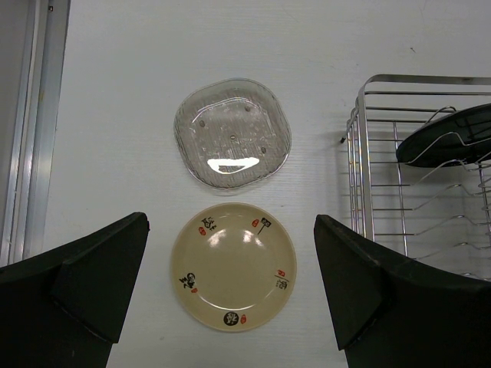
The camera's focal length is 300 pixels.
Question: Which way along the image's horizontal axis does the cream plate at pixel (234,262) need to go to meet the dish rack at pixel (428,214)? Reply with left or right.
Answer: right

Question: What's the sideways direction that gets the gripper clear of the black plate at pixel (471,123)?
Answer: left

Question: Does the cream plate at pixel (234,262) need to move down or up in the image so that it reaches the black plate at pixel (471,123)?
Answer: up

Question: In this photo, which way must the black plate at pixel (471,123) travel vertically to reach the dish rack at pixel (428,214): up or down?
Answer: down

